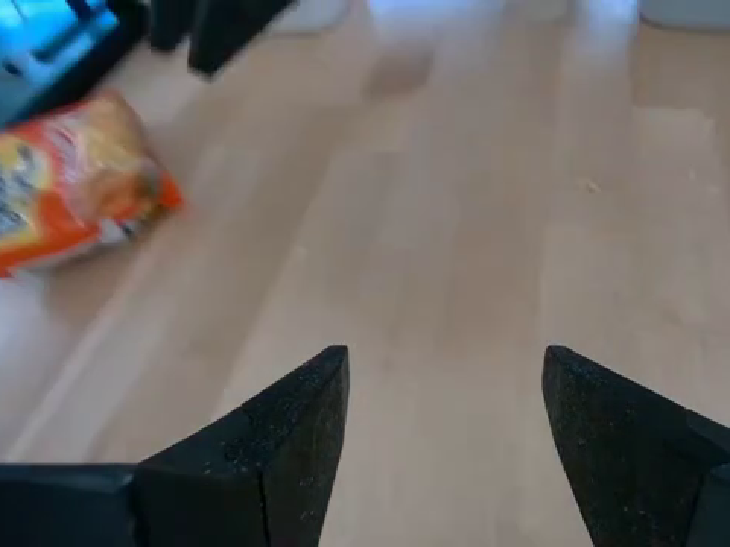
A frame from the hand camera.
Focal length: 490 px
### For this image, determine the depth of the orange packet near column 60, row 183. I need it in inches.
In this image, the depth of the orange packet near column 60, row 183 is roughly 12.2in.

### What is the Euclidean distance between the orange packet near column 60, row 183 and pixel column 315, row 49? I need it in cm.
The vector from the orange packet near column 60, row 183 to pixel column 315, row 49 has a length of 22.6cm.

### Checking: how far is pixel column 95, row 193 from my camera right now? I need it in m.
Pixel column 95, row 193 sits 0.303m from the camera.

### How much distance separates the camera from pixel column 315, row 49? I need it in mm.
Looking through the camera, pixel column 315, row 49 is about 422mm away.

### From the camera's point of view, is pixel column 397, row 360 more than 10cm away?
Yes

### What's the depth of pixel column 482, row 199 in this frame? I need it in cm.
Along the camera's viewing axis, pixel column 482, row 199 is 28.8cm out.

